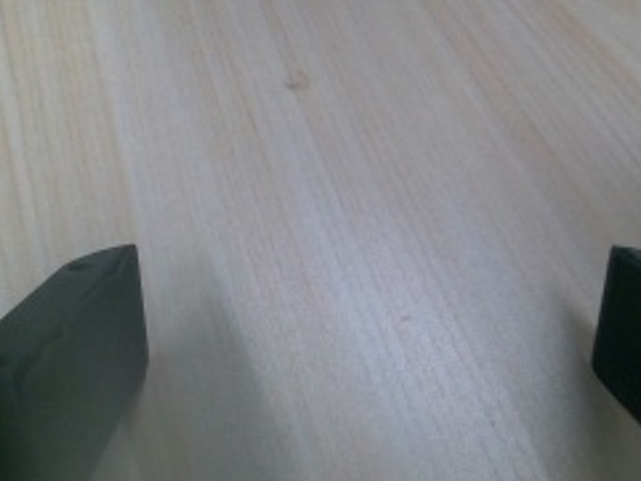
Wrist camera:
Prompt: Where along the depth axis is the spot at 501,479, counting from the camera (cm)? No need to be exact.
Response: Depth: 9 centimeters.

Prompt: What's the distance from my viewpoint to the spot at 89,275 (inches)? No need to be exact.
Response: Roughly 3 inches from the viewpoint.

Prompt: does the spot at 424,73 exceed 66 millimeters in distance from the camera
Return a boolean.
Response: True

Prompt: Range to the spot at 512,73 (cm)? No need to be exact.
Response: Close to 14 centimeters.

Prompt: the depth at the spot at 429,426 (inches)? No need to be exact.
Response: The camera is 4 inches from the spot at 429,426.

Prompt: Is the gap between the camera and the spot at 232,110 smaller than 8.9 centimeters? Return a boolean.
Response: False

